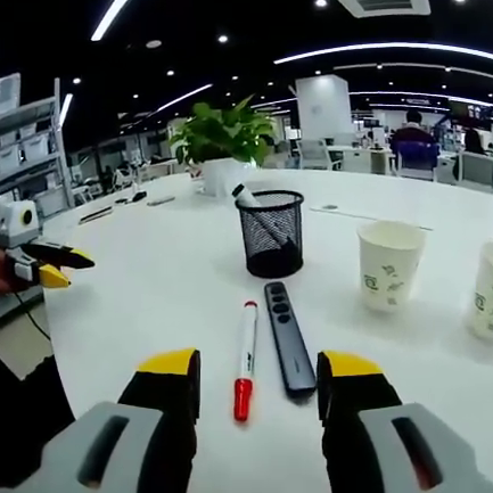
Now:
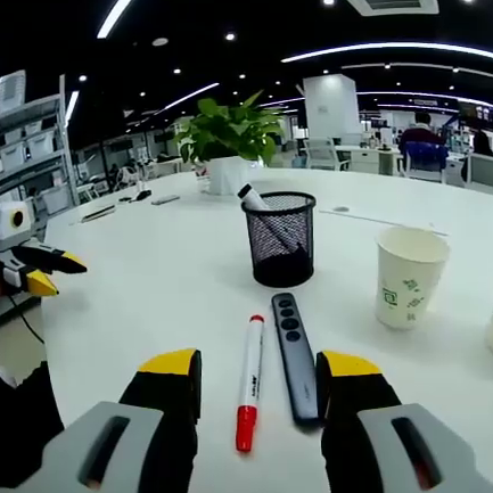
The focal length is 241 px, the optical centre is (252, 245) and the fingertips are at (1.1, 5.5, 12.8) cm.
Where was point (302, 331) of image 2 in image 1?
[292, 315]
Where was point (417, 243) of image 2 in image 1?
[396, 233]
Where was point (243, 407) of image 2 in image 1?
[239, 380]
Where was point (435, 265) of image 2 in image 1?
[412, 252]
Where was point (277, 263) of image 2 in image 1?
[269, 257]
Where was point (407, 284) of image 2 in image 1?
[385, 269]
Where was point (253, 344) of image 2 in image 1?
[247, 327]
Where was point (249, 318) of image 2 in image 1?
[243, 304]
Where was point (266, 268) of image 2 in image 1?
[259, 261]
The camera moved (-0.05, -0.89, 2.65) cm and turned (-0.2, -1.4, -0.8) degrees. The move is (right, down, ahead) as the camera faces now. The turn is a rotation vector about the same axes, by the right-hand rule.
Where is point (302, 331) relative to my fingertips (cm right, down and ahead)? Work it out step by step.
Same point in image 1: (292, 315)
Lens distortion: too large to triangulate
Depth by eye ≈ 19.9 cm
Right of the camera ≈ 4.4 cm
Down from the camera ≈ 7.6 cm
Offset = (right, down, depth) - fingertips = (4.4, 7.6, 19.9) - (1.1, 5.5, 12.8) = (3.3, 2.1, 7.1) cm
Would closing now pinch that exact spot? no
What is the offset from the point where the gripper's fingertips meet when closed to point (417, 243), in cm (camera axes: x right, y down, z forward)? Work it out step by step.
Same point in image 1: (396, 233)
Lens distortion: too large to triangulate
Depth by eye ≈ 19.2 cm
Right of the camera ≈ 15.8 cm
Down from the camera ≈ -0.2 cm
Offset = (right, down, depth) - fingertips = (15.8, -0.2, 19.2) - (1.1, 5.5, 12.8) = (14.7, -5.7, 6.4) cm
Would closing now pinch that exact spot? no
